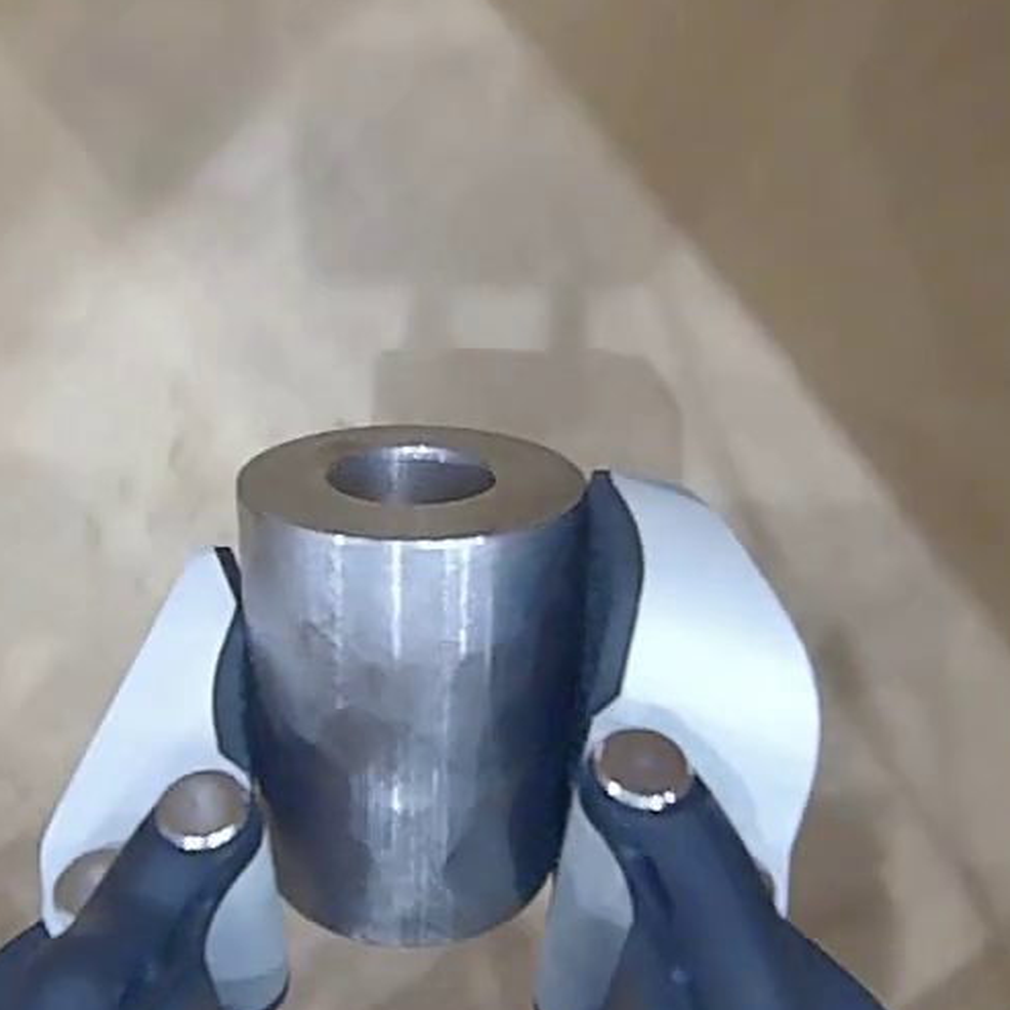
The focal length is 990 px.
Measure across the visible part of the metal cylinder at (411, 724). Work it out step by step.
Actual span ~ 5.6 cm
Opposite edges: (411, 429), (411, 945)
Span in the image = 945 - 429 = 516 px
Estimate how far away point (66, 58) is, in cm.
17.7
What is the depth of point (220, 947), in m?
0.084
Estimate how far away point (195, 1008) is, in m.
0.081
